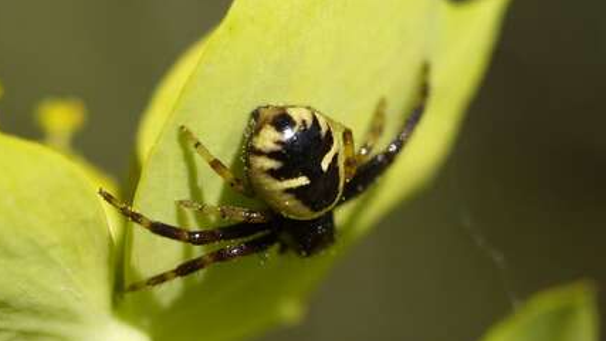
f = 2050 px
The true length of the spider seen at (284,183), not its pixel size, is 1.4 cm.
